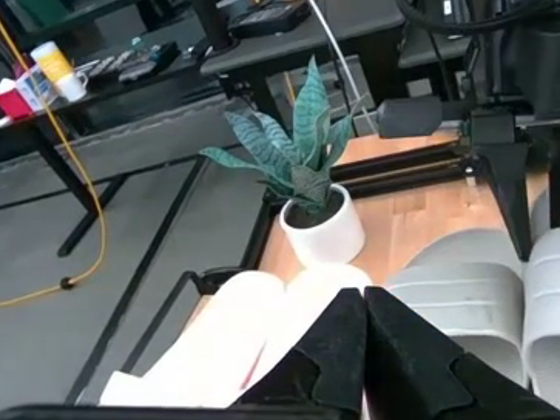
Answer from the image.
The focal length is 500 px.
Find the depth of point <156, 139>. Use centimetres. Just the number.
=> 400.4
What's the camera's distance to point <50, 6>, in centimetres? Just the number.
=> 404.2
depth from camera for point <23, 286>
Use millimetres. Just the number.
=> 3006
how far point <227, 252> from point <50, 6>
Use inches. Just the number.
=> 112.6
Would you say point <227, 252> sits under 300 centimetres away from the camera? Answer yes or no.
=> yes
